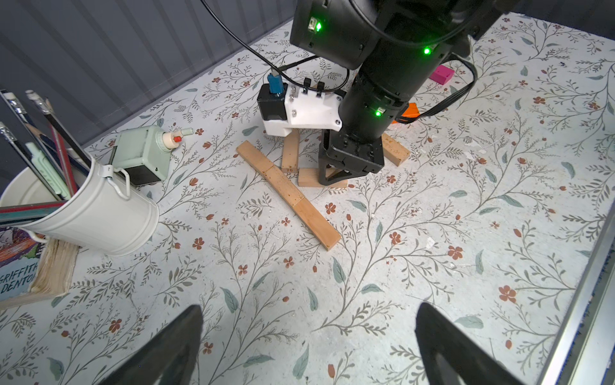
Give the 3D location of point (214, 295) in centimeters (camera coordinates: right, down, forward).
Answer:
(-11.8, 12.4, 27.4)

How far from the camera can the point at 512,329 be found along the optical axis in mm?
233

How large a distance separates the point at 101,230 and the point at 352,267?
12.27 inches

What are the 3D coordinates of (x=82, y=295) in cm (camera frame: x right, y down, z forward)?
(-30.2, 13.1, 28.9)

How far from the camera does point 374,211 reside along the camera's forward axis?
308 millimetres

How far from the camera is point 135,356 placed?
0.067 m

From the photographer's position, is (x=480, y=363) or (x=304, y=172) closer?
(x=480, y=363)

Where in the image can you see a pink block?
(440, 73)

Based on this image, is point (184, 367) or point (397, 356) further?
point (397, 356)

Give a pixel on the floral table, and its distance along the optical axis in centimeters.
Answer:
(432, 233), 28.7 centimeters

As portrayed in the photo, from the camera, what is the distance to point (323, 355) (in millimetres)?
235

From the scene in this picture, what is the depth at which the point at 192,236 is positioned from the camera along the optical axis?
315 millimetres

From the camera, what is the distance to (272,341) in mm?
245

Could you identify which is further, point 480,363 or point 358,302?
point 358,302

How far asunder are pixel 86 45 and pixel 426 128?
614 millimetres

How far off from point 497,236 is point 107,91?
710 mm

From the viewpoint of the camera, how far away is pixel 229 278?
0.927 feet

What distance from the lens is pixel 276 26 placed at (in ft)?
1.949

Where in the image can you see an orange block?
(411, 111)

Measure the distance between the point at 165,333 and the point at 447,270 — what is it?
0.296 metres
